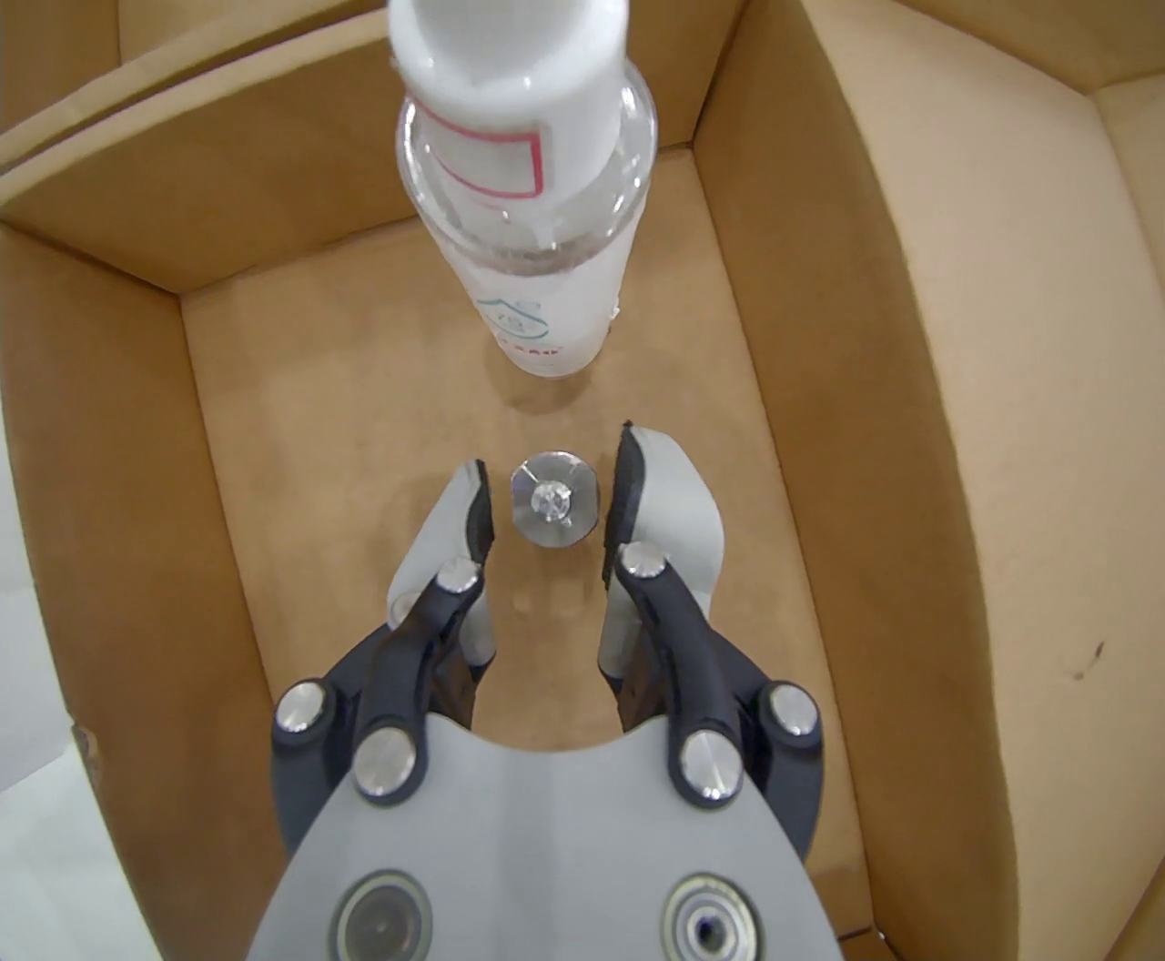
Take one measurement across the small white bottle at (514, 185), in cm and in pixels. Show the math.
Actual size: about 3.7 cm
Edge pixels: (409, 193), (648, 176)
Apparent size = sqrt((648 - 409)^2 + (193 - 176)^2) = 240 px
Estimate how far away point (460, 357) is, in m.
0.160
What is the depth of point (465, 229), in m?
0.066
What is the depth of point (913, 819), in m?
0.126
